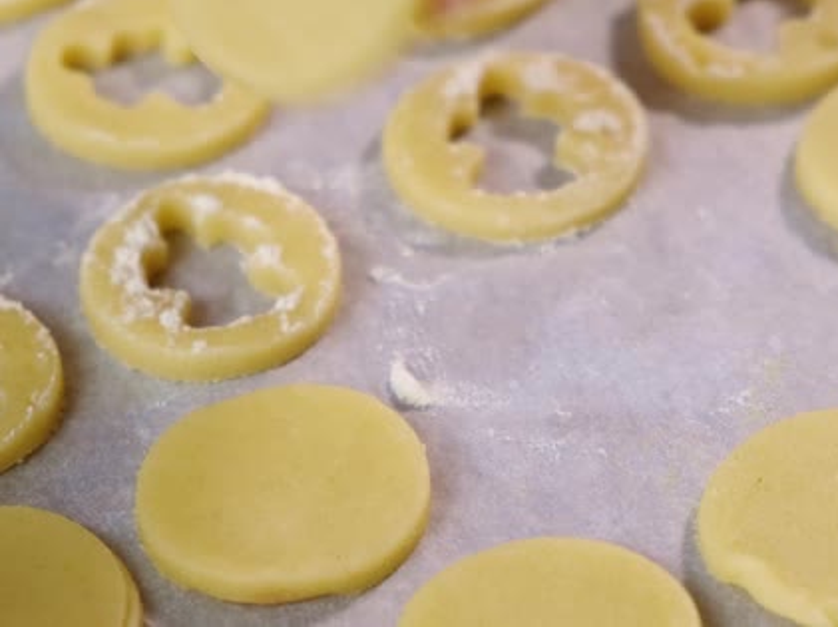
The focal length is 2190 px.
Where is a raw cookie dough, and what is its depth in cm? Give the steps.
Position in the image: (283, 494)
Edges: (136, 514), (426, 478)
Span in the image = √((426 - 136)² + (514 - 478)²) = 292 px
Real span ≈ 5.1 cm
Distance from the camera = focal length · real span / span in the image = 2190 · 5.1 / 292 = 38.2 cm
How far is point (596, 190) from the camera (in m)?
0.429
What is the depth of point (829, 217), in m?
0.427
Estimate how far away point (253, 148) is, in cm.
44.9
